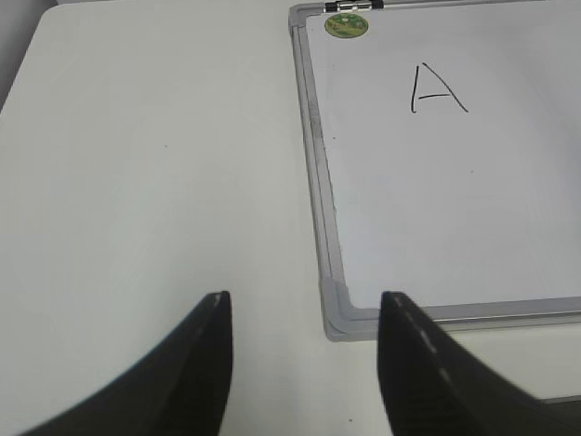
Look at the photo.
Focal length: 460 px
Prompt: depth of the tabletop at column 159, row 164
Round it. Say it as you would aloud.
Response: forty-six centimetres

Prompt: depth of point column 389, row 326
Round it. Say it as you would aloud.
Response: eleven centimetres

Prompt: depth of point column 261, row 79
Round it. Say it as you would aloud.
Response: fifty-three centimetres

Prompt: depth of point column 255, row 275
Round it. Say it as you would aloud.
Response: thirty-eight centimetres

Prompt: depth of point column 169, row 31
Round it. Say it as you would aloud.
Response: fifty-nine centimetres

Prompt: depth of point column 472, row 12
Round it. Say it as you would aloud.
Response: fifty-nine centimetres

